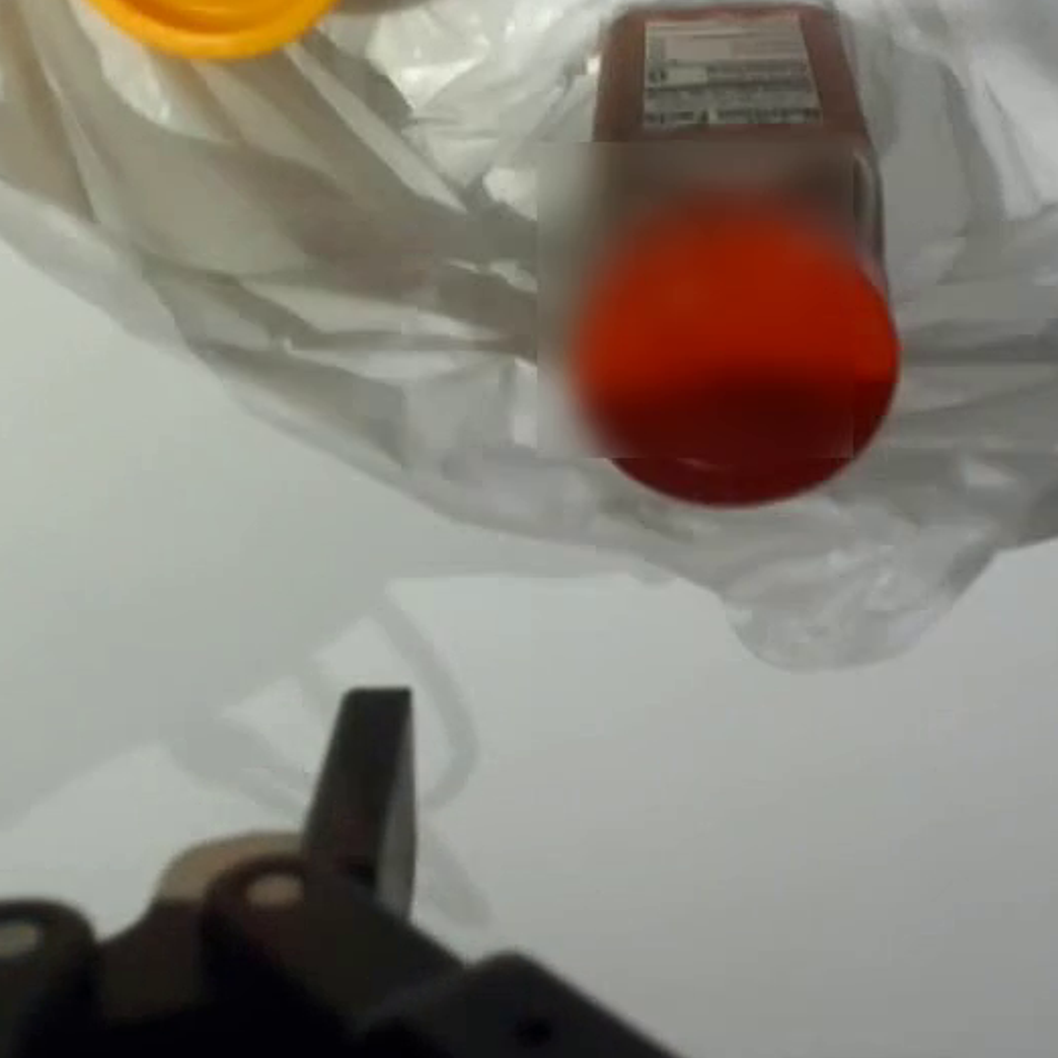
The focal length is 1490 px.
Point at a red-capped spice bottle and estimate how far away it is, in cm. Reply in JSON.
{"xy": [734, 343], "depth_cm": 19.5}
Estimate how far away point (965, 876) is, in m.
0.41
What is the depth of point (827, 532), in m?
0.27
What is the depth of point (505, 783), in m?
0.41
